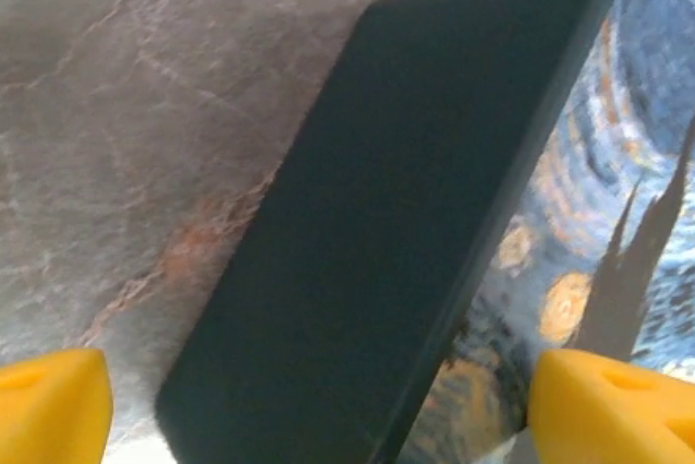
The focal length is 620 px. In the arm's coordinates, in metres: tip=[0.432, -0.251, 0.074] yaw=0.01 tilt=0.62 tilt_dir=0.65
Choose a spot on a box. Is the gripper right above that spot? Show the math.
Box: at (397, 242)
Spot straight below the gripper: (318, 377)
Gap right in the picture ≈ 0.014 m
Gap up in the picture ≈ 0.019 m
Picture right, in the arm's axes = (cos(yaw), sin(yaw)) = (cos(0.01), sin(0.01)) = (1.000, 0.010)
Picture up, in the arm's axes = (-sin(yaw), cos(yaw)) = (-0.010, 1.000)
Move = gap right × picture right + gap up × picture up = 0.014 × (1.000, 0.010) + 0.019 × (-0.010, 1.000) = (0.014, 0.019) m
New position = tip + move = (0.432, -0.251) + (0.014, 0.019) = (0.446, -0.232) m
Distance to move = √(0.014² + 0.019²) = 0.024 m
Lined up (within 0.02 m)? 0.024 ≥ 0.02, so no
